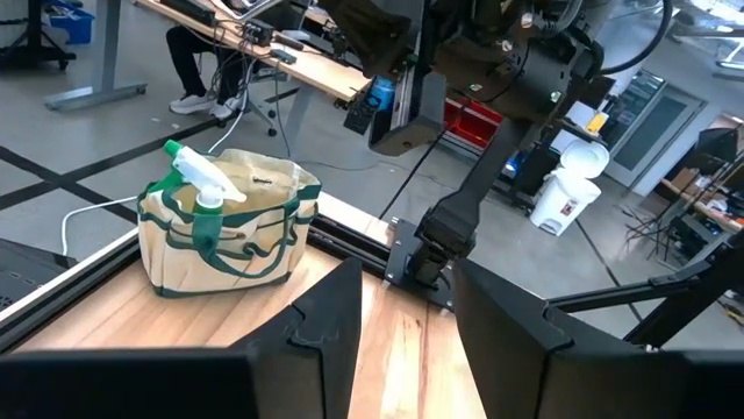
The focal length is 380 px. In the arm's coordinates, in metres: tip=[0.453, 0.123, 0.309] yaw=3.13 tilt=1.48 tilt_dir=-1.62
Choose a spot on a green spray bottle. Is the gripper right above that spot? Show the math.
Green spray bottle: at (199, 179)
Spot straight below the gripper: below the picture
Offset right in the picture ≈ -0.150 m
Offset up in the picture ≈ 0.275 m
Picture right, in the arm's axes = (cos(yaw), sin(yaw)) = (cos(3.13), sin(3.13)) = (-1.000, 0.012)
Picture up, in the arm's axes = (-sin(yaw), cos(yaw)) = (-0.012, -1.000)
Move = offset right × picture right + offset up × picture up = -0.150 × (-1.000, 0.012) + 0.275 × (-0.012, -1.000) = (0.147, -0.277) m
New position = tip + move = (0.453, 0.123) + (0.147, -0.277) = (0.600, -0.154) m
Length of the move = √(0.147² + (-0.277)²) = 0.314 m
Lined up (within 0.02 m)? 0.314 ≥ 0.02, so no
